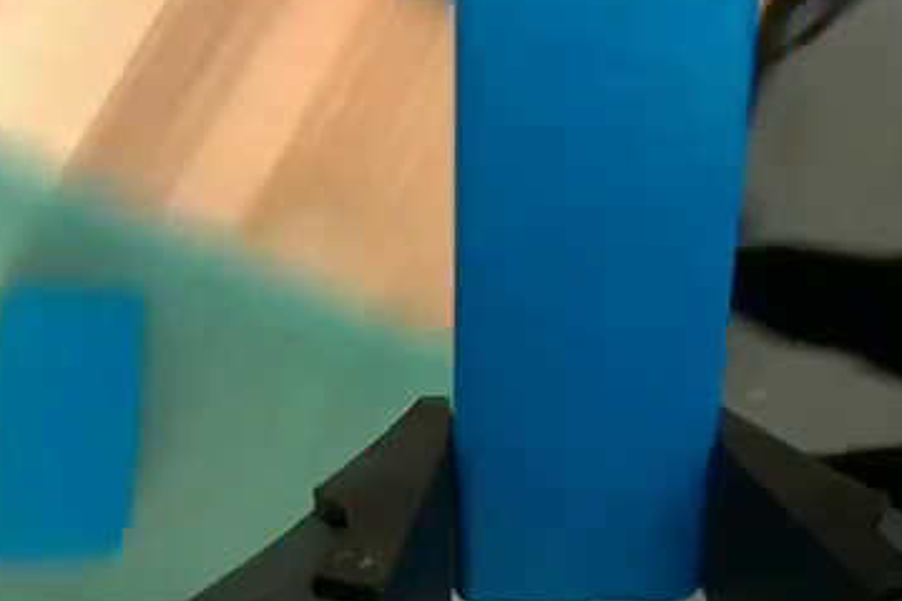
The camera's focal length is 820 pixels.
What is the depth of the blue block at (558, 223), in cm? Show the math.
Physical size ~ 3.0 cm
Edge pixels: (456, 223), (739, 223)
Size in pixels = 739 - 456 = 283 px
Distance = focal length * physical size / size in pixels = 820 * 3.0 / 283 = 8.7 cm
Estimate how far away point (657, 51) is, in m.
0.08
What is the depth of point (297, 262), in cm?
24.5
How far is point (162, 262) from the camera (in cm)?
22.6
